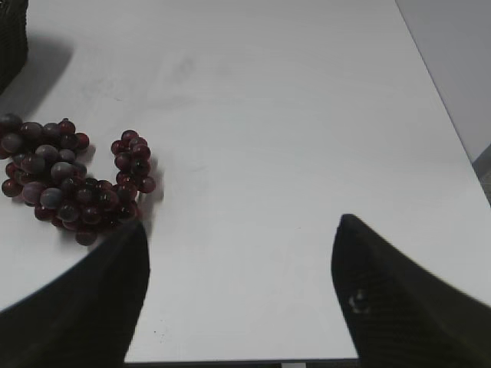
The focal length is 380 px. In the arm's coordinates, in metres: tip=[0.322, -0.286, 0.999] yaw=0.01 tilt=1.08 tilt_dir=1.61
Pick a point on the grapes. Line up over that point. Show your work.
Grapes: at (65, 180)
Spot straight below the gripper: below the picture
Gap right in the picture: about -0.161 m
Gap up in the picture: about 0.146 m
Picture right, in the arm's axes = (cos(yaw), sin(yaw)) = (cos(0.01), sin(0.01)) = (1.000, 0.010)
Picture up, in the arm's axes = (-sin(yaw), cos(yaw)) = (-0.010, 1.000)
Move = gap right * picture right + gap up * picture up = -0.161 * (1.000, 0.010) + 0.146 * (-0.010, 1.000) = (-0.162, 0.144) m
Target = tip + move = (0.322, -0.286) + (-0.162, 0.144) = (0.160, -0.142) m
Length of the move = sqrt((-0.162)^2 + 0.144^2) = 0.217 m
Lined up before the move (within 0.02 m)? 0.217 >= 0.02, so no
